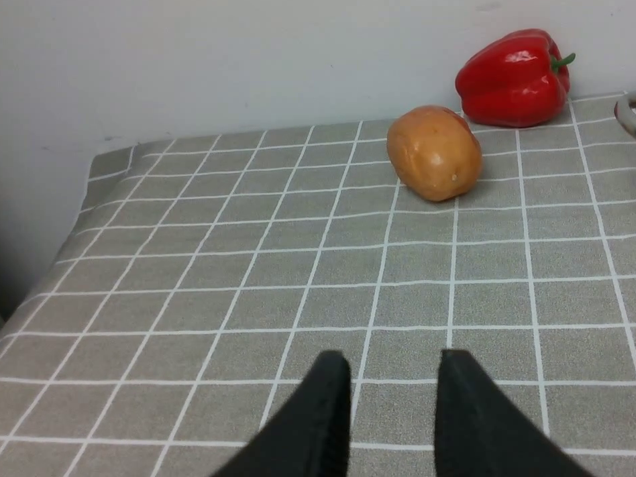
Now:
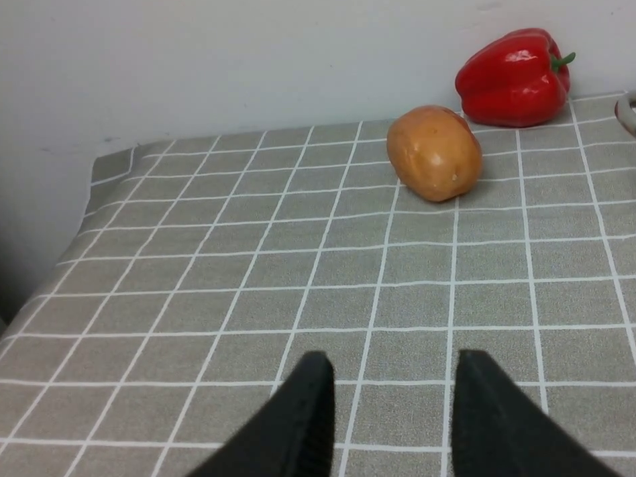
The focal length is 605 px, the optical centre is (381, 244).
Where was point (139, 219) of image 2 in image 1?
[139, 217]
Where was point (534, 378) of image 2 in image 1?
[533, 377]
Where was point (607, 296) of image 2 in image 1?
[606, 295]
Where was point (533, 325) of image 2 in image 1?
[532, 325]
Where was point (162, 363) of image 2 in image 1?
[163, 361]
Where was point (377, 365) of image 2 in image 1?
[377, 364]
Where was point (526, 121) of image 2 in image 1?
[526, 122]
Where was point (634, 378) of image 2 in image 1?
[633, 377]
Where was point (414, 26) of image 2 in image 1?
[415, 26]
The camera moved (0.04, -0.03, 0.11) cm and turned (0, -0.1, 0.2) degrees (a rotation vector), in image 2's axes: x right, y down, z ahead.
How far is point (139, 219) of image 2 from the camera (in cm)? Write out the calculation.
Match in image 1: (139, 217)
Lens distortion: small
Corrected for the turn = (139, 217) rotated by (0, 0.1, -0.2) degrees = (140, 218)
Disparity in x = 140 - 139 = 1 px, too small to triangulate
Estimated depth ≈ 48.5 cm
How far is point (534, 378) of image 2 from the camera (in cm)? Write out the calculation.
Match in image 1: (533, 377)
Lens distortion: small
Corrected for the turn = (533, 377) rotated by (0, 0.1, -0.2) degrees = (535, 377)
Disparity in x = 535 - 534 = 1 px, too small to triangulate
Estimated depth ≈ 30.6 cm
